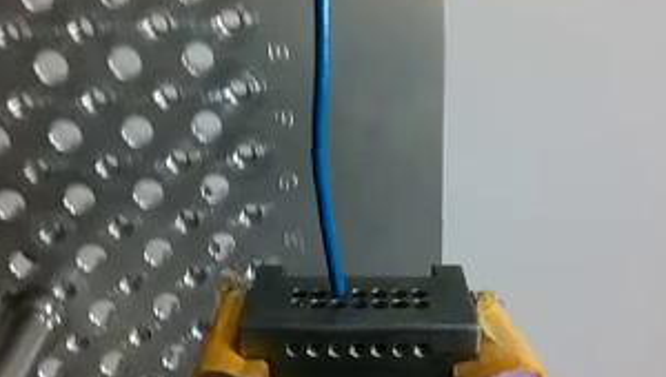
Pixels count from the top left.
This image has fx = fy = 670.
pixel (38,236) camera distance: 205 mm
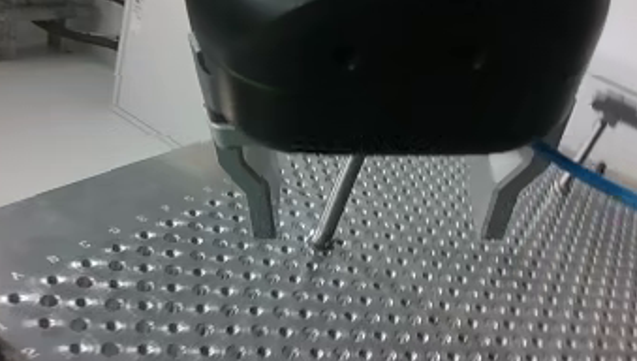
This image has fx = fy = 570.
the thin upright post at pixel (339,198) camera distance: 360 mm
